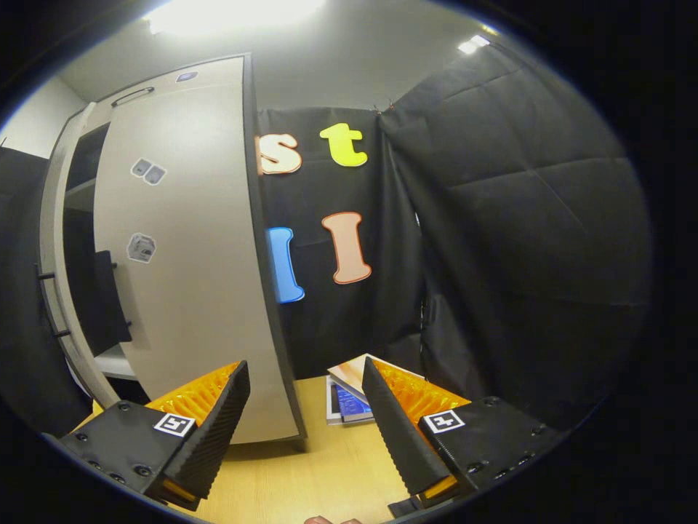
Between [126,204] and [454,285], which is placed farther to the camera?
[454,285]

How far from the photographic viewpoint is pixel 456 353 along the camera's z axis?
2.476 feet

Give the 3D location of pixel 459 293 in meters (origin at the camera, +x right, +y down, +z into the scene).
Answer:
(0.398, 0.122, 0.755)

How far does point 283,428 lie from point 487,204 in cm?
78.3

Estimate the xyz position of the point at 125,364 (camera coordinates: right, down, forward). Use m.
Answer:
(-0.446, 0.248, 0.258)

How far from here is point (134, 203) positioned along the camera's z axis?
0.194 metres

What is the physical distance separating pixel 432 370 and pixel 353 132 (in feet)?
3.913

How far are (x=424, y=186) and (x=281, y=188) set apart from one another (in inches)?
20.85

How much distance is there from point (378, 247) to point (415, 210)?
0.233 m

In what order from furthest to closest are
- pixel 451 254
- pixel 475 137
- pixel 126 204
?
pixel 451 254
pixel 475 137
pixel 126 204

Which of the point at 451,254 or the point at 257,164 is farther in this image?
the point at 451,254

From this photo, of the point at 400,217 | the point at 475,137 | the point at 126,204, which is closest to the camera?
the point at 126,204

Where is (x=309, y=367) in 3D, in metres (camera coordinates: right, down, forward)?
(-0.130, 0.437, 0.760)

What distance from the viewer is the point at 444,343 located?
802 mm

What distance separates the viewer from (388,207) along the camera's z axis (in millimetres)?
925

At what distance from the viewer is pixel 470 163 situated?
58.6 cm

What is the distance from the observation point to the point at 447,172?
678mm

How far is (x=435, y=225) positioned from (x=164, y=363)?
87.9 centimetres

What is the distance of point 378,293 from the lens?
90.7cm

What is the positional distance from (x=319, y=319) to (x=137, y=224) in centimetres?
67.5

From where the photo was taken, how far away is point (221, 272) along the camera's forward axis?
0.252 meters

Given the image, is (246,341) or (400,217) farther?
(400,217)

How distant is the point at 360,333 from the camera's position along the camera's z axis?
860 millimetres
